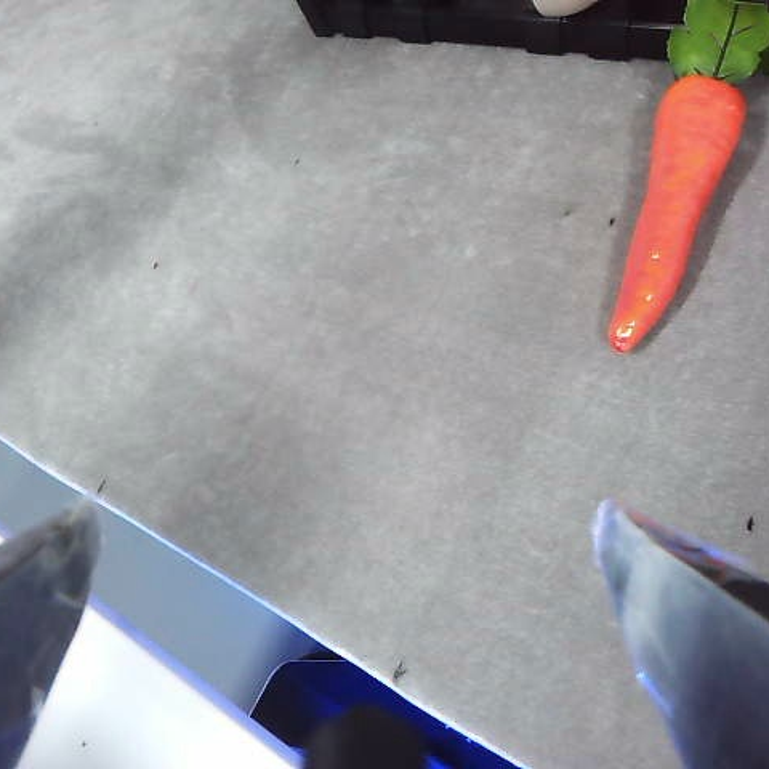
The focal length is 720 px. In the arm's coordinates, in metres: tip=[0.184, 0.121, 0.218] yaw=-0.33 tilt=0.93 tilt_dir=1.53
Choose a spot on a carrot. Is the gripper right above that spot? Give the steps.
Carrot: at (728, 40)
Spot straight below the gripper: (528, 672)
Error right in the picture ≈ 0.133 m
Error up in the picture ≈ 0.266 m
Picture right, in the arm's axes = (cos(yaw), sin(yaw)) = (cos(-0.33), sin(-0.33)) = (0.946, -0.324)
Picture up, in the arm's axes = (-sin(yaw), cos(yaw)) = (0.324, 0.946)
Move = error right × picture right + error up × picture up = 0.133 × (0.946, -0.324) + 0.266 × (0.324, 0.946) = (0.212, 0.209) m
Target = tip + move = (0.184, 0.121) + (0.212, 0.209) = (0.396, 0.330) m
Distance to move = √(0.212² + 0.209²) = 0.298 m
Lined up (within 0.02 m)? 0.298 ≥ 0.02, so no
